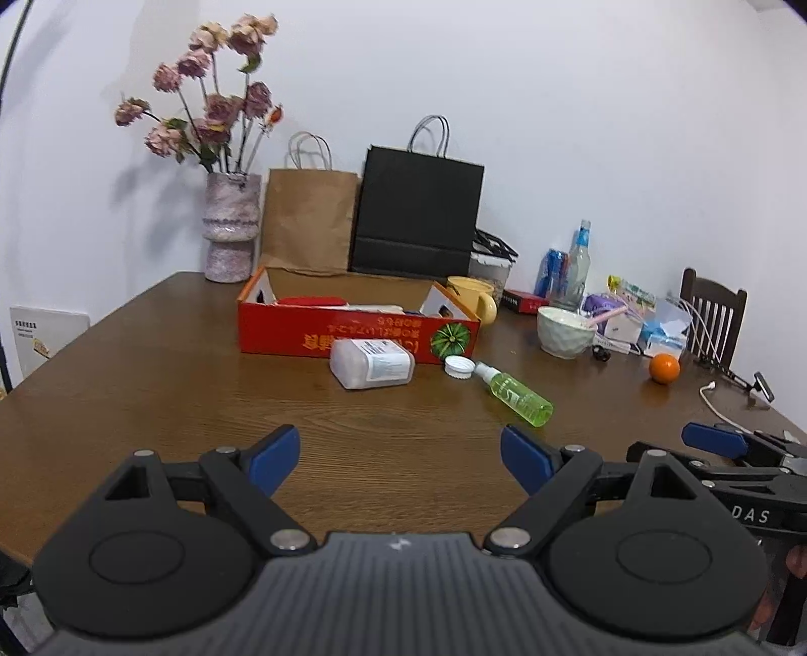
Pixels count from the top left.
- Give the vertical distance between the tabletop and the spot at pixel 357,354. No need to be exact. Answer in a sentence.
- It's 4 cm up.
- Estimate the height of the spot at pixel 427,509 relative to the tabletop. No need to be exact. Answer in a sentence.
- It's 0 cm up.
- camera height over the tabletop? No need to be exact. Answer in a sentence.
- The camera is at 22 cm.
